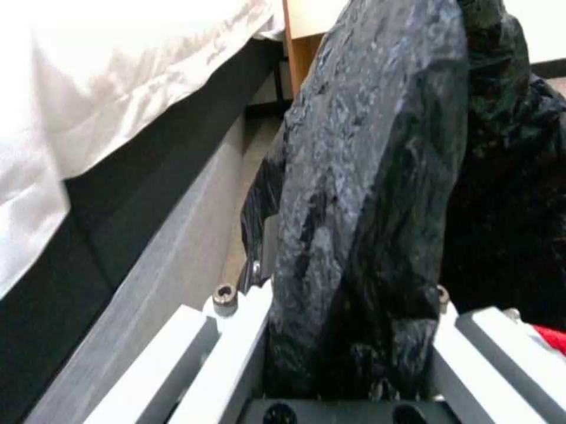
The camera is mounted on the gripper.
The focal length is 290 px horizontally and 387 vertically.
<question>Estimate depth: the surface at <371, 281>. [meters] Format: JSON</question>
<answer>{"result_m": 0.067}</answer>
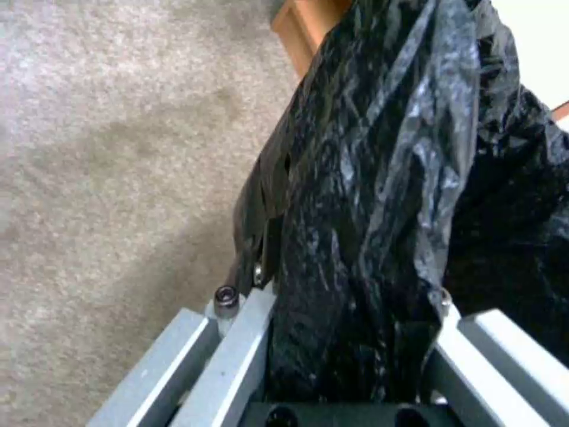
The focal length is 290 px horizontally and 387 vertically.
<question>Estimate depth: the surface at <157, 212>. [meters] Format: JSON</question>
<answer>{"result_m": 0.325}</answer>
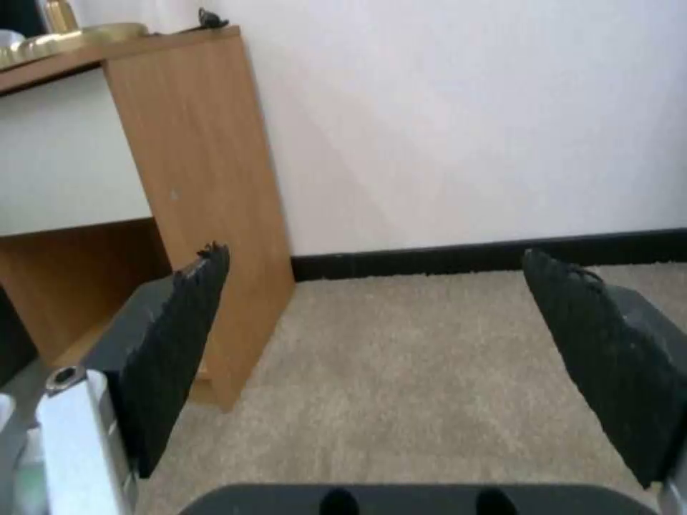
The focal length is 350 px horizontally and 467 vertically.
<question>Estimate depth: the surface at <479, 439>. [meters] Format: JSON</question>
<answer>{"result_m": 0.449}</answer>
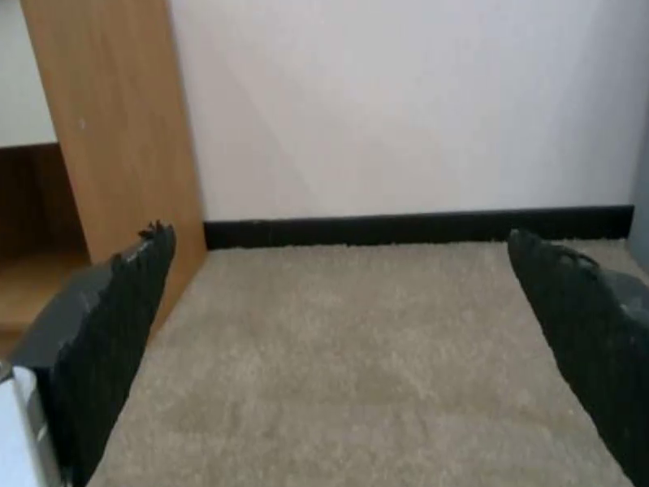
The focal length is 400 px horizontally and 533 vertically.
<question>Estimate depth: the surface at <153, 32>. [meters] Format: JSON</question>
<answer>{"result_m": 0.652}</answer>
